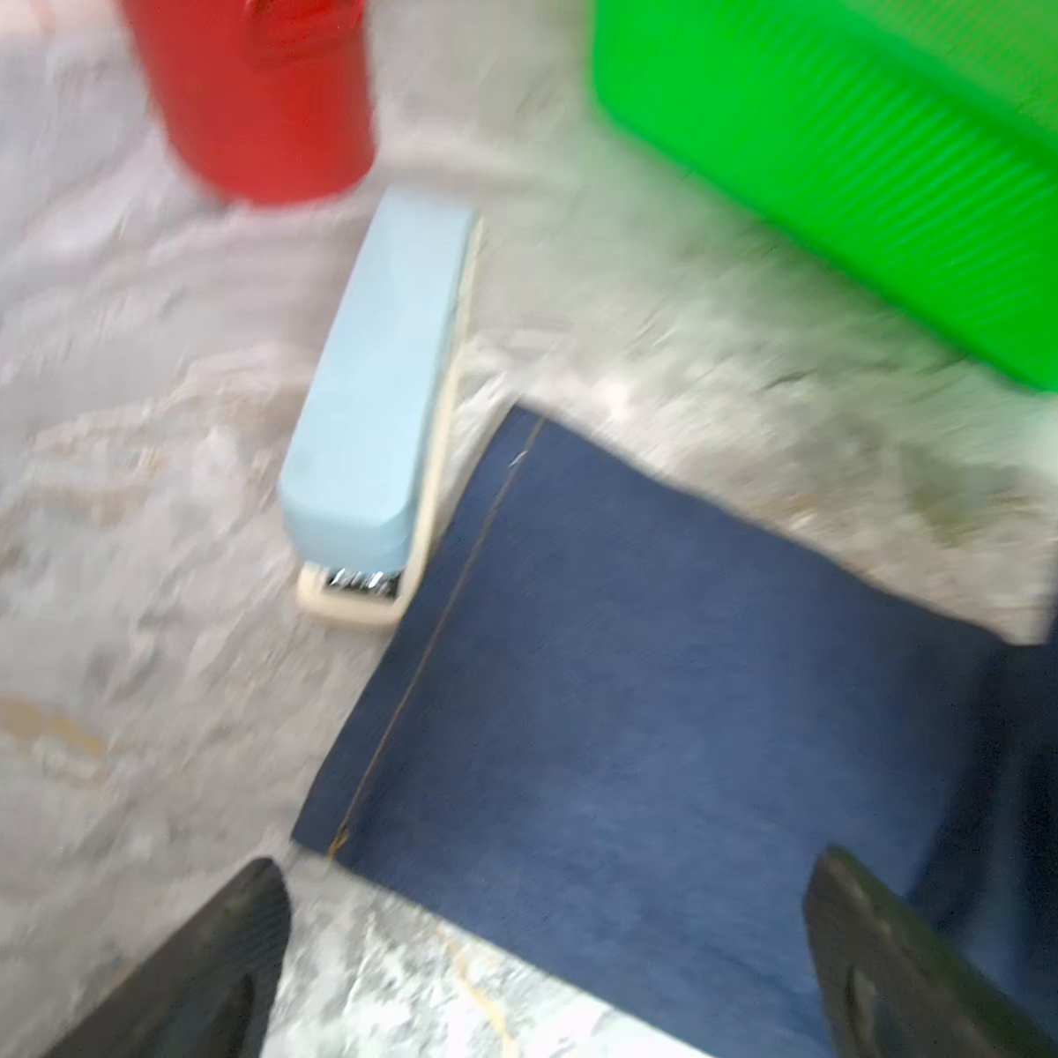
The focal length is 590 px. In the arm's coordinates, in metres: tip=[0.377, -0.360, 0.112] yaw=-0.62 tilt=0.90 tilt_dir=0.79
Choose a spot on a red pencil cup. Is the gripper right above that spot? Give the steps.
Red pencil cup: pixel (255, 68)
Spot straight below the gripper: (491, 850)
Gap right in the image ≈ -0.094 m
Gap up in the image ≈ 0.229 m
Image right, in the arm's axes = (cos(yaw), sin(yaw)) = (cos(-0.62), sin(-0.62)) = (0.814, -0.581)
Image up, in the arm's axes = (-sin(yaw), cos(yaw)) = (0.581, 0.814)
Move = gap right × image right + gap up × image up = -0.094 × (0.814, -0.581) + 0.229 × (0.581, 0.814) = (0.057, 0.241) m
New position = tip + move = (0.377, -0.360) + (0.057, 0.241) = (0.434, -0.119) m
Length of the move = √(0.057² + 0.241²) = 0.248 m
Lined up (within 0.02 m)? 0.248 ≥ 0.02, so no
